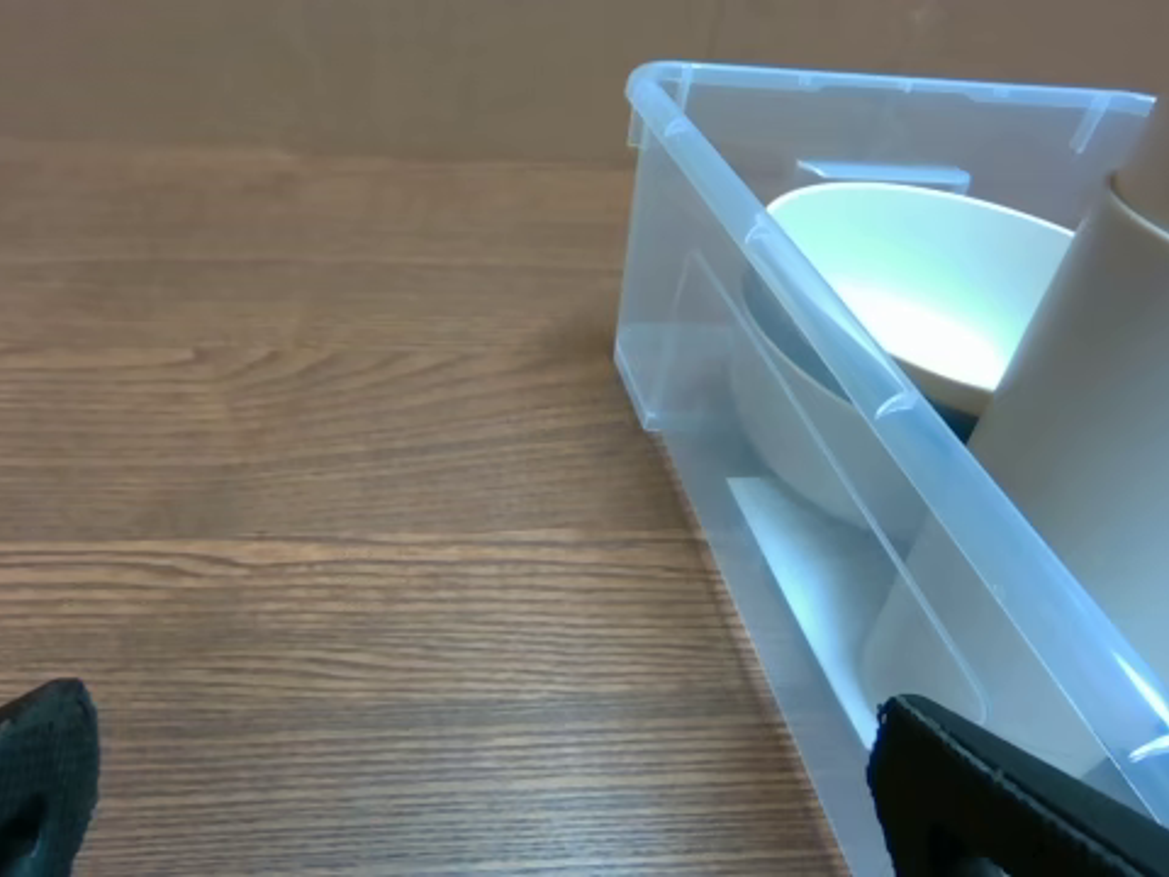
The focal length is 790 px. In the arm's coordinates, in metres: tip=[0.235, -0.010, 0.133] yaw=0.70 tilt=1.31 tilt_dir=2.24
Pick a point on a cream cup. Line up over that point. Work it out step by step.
Cream cup: pixel (1145, 393)
Going straight down, the gripper lands: below the image
Offset right in the image ≈ 0.141 m
Offset up in the image ≈ 0.082 m
Image right, in the arm's axes = (cos(yaw), sin(yaw)) = (cos(0.70), sin(0.70)) = (0.765, 0.644)
Image up, in the arm's axes = (-sin(yaw), cos(yaw)) = (-0.644, 0.765)
Move = offset right × image right + offset up × image up = 0.141 × (0.765, 0.644) + 0.082 × (-0.644, 0.765) = (0.055, 0.154) m
Goal = tip + move = (0.235, -0.010) + (0.055, 0.154) = (0.290, 0.144) m
Distance to move = √(0.055² + 0.154²) = 0.164 m
Lined up before the move (within 0.02 m)? 0.164 ≥ 0.02, so no
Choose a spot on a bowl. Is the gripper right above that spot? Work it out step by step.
Bowl: pixel (926, 281)
Going straight down, the gripper lands: below the image
Offset right in the image ≈ 0.215 m
Offset up in the image ≈ 0.279 m
Image right, in the arm's axes = (cos(yaw), sin(yaw)) = (cos(0.70), sin(0.70)) = (0.765, 0.644)
Image up, in the arm's axes = (-sin(yaw), cos(yaw)) = (-0.644, 0.765)
Move = offset right × image right + offset up × image up = 0.215 × (0.765, 0.644) + 0.279 × (-0.644, 0.765) = (-0.015, 0.352) m
Goal = tip + move = (0.235, -0.010) + (-0.015, 0.352) = (0.220, 0.342) m
Distance to move = √((-0.015)² + 0.352²) = 0.352 m
Lined up (within 0.02 m)? 0.352 ≥ 0.02, so no
